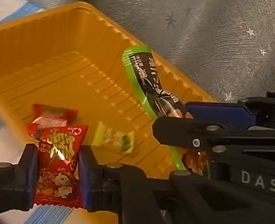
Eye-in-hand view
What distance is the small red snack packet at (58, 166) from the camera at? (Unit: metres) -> 0.143 m.
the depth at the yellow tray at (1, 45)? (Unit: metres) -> 0.336 m.
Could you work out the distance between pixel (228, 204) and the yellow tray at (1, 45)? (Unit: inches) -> 13.0 in.
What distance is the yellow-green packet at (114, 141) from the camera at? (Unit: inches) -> 13.6 in.
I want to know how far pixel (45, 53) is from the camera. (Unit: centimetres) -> 40.2 cm.
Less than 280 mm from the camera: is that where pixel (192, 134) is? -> Yes.
